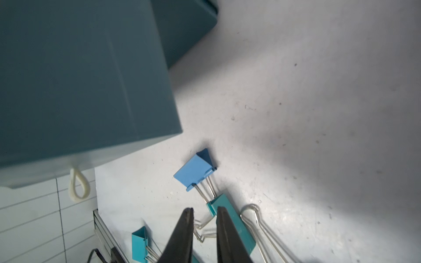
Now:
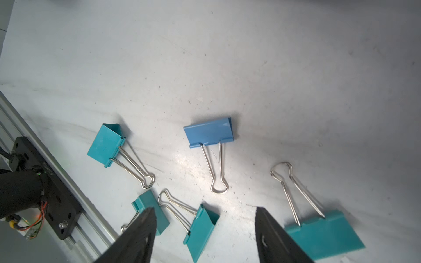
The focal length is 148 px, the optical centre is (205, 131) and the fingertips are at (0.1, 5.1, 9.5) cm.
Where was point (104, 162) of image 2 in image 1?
[143, 262]
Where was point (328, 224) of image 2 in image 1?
out of view
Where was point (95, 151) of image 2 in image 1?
[135, 256]
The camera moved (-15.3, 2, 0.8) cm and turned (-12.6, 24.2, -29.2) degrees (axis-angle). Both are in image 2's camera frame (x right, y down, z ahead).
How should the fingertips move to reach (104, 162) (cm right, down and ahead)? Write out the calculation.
Same point in image 1: (143, 262)
Lens distortion: small
Without the rotation = (143, 262) rotated by (12.6, -24.2, 29.2) degrees = (-4, 181)
Disparity in x = -4 - 104 = -108 px
Pixels from centre = -4 - 205 = -209 px
Depth = (focal length * move right - pixels from centre * move ahead) / disparity = (148 * (-15.3) - (-209) * 0.8) / (-108) = (-2264.4 - (-167.2)) / (-108) = -2097.2 / (-108) = 19.4 cm
Right of the camera ≈ -13.2 cm
Down from the camera ≈ 3.8 cm
Offset = (right, down, depth) - fingertips = (-13.2, 3.8, 19.4) - (0.1, 5.1, 9.5) = (-13.3, -1.3, 9.9) cm
Would the fingertips close on that exact spot? no
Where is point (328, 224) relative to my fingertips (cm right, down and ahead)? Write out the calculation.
Same point in image 1: out of view, so can't triangulate
Depth ≈ 12.7 cm
Right of the camera ≈ 10.7 cm
Down from the camera ≈ 7.5 cm
Offset = (right, down, depth) - fingertips = (10.7, 7.5, 12.7) - (0.1, 5.1, 9.5) = (10.6, 2.4, 3.2) cm
Would the fingertips close on that exact spot? no
